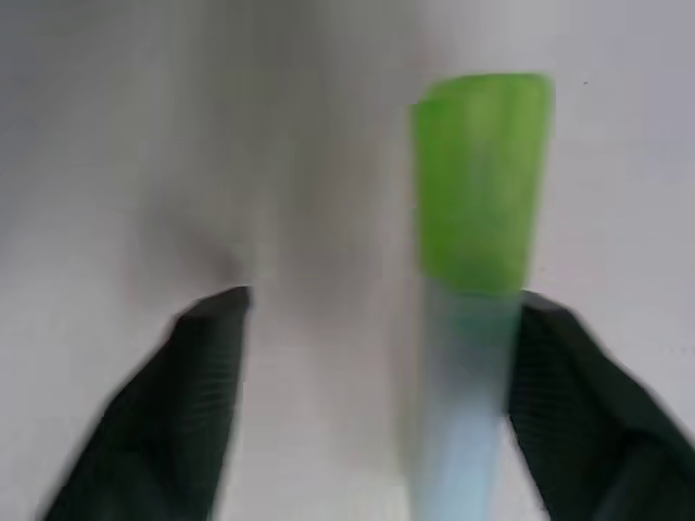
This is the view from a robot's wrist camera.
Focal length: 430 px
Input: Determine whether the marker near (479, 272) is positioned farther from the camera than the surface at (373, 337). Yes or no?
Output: No
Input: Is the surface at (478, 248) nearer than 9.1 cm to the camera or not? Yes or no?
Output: Yes
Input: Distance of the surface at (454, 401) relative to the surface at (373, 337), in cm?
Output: Looks like 3.2 cm.
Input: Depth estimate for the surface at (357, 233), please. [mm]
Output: Depth: 108 mm.
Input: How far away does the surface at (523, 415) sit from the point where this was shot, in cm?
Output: It's about 7.4 cm away.
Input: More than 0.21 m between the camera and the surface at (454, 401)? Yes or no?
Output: No
